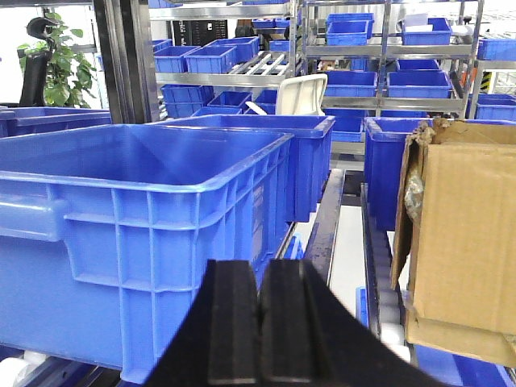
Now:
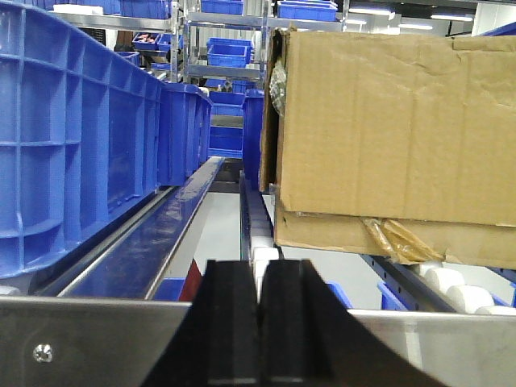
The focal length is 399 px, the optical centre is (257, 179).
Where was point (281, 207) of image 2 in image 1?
[414, 311]
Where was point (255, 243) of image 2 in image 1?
[386, 336]
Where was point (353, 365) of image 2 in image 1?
on the gripper
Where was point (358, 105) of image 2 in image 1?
[504, 223]
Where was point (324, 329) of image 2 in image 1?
on the gripper
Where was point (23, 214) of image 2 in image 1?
hidden
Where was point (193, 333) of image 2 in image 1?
on the gripper
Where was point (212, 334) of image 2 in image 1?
on the gripper
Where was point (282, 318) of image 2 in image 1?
on the gripper
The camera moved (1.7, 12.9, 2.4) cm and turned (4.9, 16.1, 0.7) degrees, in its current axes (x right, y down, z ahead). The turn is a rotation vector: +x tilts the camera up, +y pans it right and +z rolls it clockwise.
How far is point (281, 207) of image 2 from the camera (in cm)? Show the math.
Match in image 1: (414, 311)
Lens distortion: small
Without the rotation = (414, 311) rotated by (-4.9, -16.1, -0.7) degrees = (299, 339)
Disparity in y = 339 - 207 = 132 px
Pixels from centre = 339 - 179 = 160 px
Depth = (focal length · move down - pixels from centre · move ahead) / disparity = (399 · 12.9 - 160 · 2.4) / 132 = (5147.1 - 384) / 132 = 4763.1 / 132 = 36.1 cm
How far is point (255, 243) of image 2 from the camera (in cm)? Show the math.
Match in image 1: (386, 336)
Lens distortion: small
Without the rotation = (386, 336) rotated by (-4.9, -16.1, -0.7) degrees = (274, 367)
Disparity in y = 367 - 243 = 124 px
Pixels from centre = 367 - 179 = 188 px
Depth = (focal length · move down - pixels from centre · move ahead) / disparity = (399 · 12.9 - 188 · 2.4) / 124 = (5147.1 - 451.2) / 124 = 4695.9 / 124 = 37.9 cm
